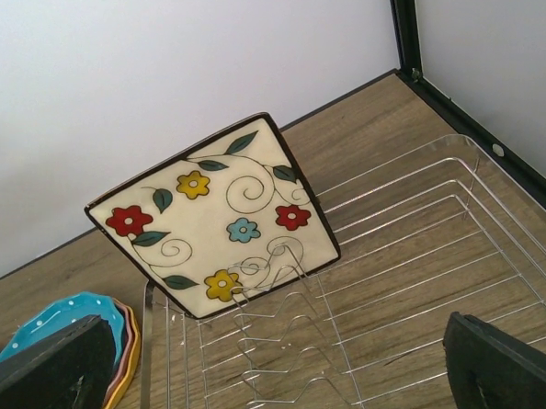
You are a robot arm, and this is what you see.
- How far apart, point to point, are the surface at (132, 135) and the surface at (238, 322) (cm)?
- About 40.3 cm
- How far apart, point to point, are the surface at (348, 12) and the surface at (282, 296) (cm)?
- About 48.4 cm
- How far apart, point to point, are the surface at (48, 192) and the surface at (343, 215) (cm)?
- About 57.6 cm
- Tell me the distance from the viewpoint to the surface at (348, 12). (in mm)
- About 610 mm
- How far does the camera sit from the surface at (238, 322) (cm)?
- About 47.7 cm
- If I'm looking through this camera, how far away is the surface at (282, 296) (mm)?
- About 473 mm
